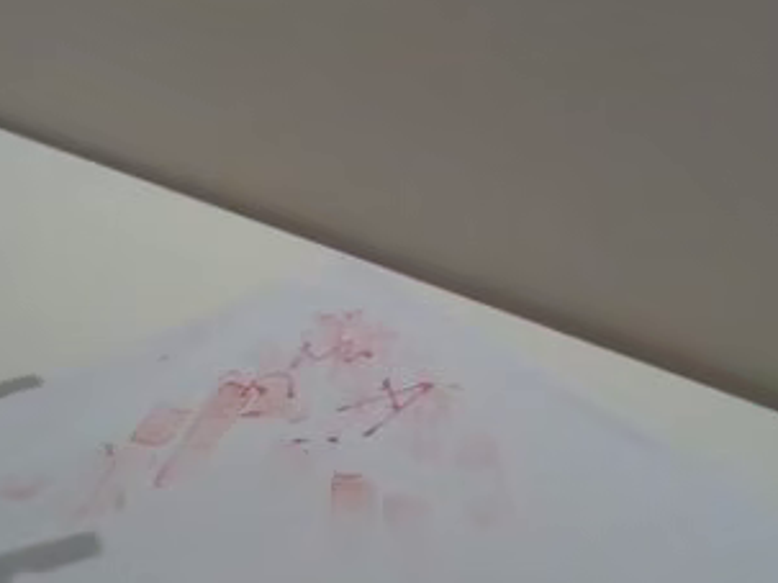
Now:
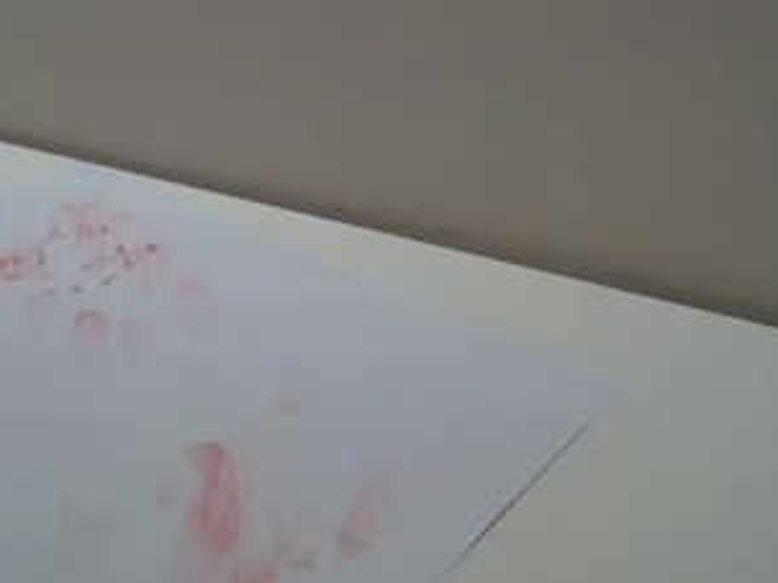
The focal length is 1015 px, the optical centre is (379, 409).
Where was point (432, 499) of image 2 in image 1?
out of view
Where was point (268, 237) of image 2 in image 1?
[572, 382]
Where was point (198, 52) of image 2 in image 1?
[508, 142]
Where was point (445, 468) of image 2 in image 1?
out of view
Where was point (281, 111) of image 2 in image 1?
[606, 224]
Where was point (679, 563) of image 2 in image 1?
out of view
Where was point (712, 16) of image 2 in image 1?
out of view
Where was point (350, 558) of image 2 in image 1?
out of view
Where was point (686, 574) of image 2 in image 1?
out of view
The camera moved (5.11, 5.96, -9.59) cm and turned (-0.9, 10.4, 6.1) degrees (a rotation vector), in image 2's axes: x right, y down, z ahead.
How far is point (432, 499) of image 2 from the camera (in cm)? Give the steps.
Match in image 1: out of view, so can't triangulate
Depth ≈ 33.8 cm
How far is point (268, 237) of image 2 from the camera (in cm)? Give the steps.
Match in image 1: (572, 382)
Lens distortion: small
With the camera's turn undone = (572, 382) rotated by (0.9, -10.4, -6.1) degrees = (381, 356)
Disparity in y = 356 - 237 = 119 px
Pixels from centre = 356 - 409 = -53 px
Depth = (focal length × move down - pixels from centre × move ahead) / disparity = (1015 × 5.96 - (-53) × (-9.59)) / 119 = (6049.4 - 508.27) / 119 = 5541.13 / 119 = 46.6 cm
